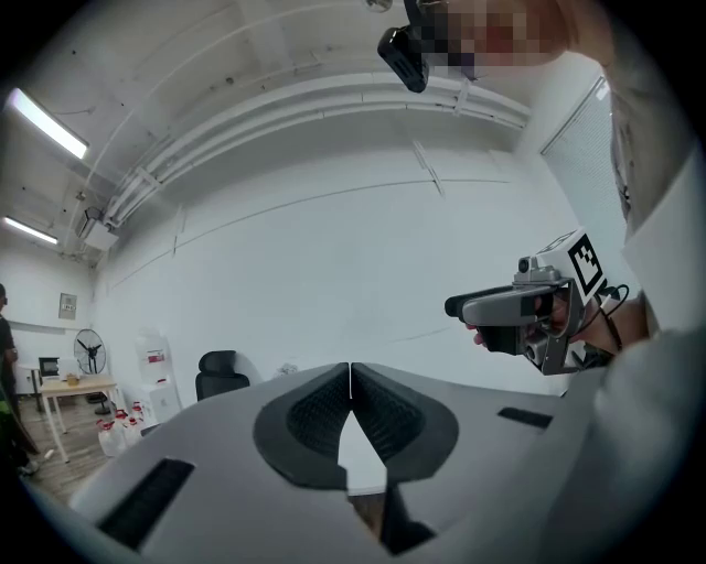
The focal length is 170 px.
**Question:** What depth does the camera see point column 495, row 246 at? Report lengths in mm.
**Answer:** I'd say 969mm.

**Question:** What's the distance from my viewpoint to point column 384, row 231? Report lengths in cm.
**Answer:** 103.1cm from the camera.

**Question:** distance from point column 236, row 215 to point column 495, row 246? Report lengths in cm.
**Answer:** Roughly 202.0cm.

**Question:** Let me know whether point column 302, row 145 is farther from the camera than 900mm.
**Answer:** Yes.

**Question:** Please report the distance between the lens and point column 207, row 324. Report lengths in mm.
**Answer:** 997mm or so.

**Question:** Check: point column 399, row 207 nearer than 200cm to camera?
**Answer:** Yes.

